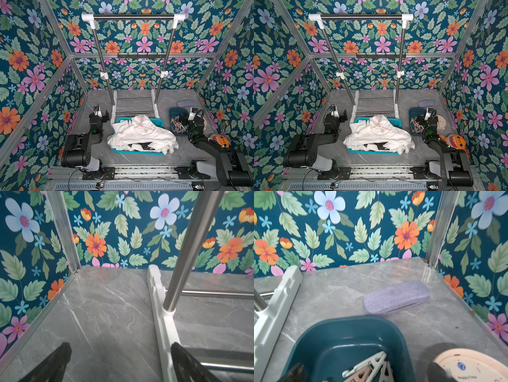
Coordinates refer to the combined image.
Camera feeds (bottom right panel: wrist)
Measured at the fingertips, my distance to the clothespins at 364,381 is 106 millimeters.
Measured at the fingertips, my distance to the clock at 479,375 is 172 millimeters.
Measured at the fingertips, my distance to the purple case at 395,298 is 198 millimeters.
